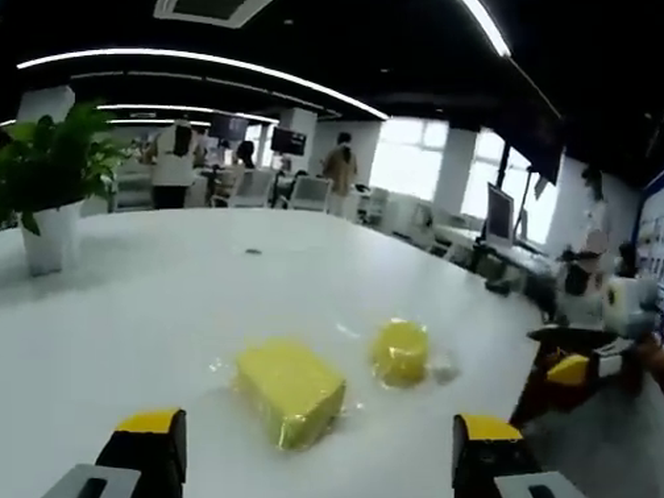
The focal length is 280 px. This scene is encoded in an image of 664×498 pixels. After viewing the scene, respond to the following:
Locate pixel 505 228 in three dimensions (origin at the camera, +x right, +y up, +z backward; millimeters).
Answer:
(745, 110, -1040)

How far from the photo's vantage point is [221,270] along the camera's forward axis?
501mm

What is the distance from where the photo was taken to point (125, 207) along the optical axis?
243.0 cm

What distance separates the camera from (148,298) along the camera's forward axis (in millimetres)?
349

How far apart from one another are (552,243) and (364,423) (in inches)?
184.11

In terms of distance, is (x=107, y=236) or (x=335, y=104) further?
(x=335, y=104)

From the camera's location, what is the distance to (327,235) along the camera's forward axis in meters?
0.967

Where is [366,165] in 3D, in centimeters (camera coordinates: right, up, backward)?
(74.7, 179.8, -577.2)

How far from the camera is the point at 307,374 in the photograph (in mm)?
225

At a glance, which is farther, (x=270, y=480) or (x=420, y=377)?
(x=420, y=377)

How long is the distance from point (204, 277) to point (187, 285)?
0.046m

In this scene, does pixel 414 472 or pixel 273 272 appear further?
pixel 273 272

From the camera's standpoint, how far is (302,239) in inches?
33.51

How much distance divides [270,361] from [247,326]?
0.130 m

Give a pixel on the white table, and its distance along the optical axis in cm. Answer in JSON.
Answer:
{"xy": [83, 336], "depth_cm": 22.5}

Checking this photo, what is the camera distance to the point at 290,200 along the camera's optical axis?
3119 millimetres

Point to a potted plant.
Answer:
(50, 185)

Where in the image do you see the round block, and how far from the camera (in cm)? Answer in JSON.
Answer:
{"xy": [401, 349], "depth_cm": 30.0}

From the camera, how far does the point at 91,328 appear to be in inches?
9.59

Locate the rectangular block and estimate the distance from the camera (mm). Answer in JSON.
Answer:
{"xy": [291, 390], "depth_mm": 202}

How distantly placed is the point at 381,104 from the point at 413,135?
2.904ft
